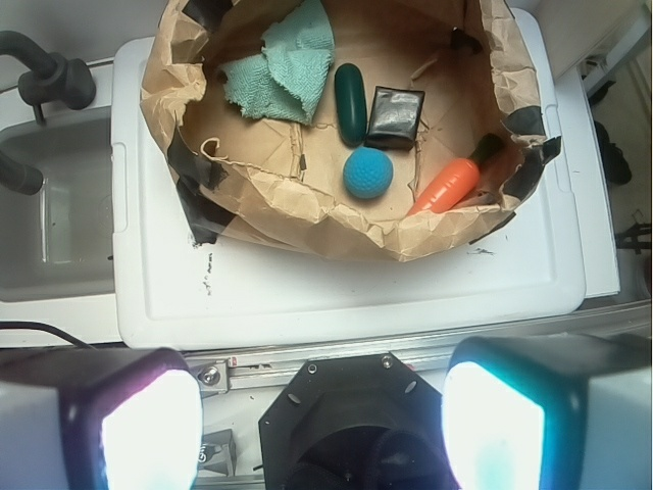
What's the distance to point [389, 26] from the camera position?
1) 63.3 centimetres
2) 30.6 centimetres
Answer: 2
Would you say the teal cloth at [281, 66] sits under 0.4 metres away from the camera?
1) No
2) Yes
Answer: 2
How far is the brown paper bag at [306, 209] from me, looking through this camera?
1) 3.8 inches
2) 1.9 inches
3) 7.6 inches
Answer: 3
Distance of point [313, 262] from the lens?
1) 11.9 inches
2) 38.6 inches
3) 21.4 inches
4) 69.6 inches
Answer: 1
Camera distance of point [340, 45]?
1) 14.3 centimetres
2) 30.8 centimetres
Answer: 2
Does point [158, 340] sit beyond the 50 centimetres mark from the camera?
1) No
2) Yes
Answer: 1
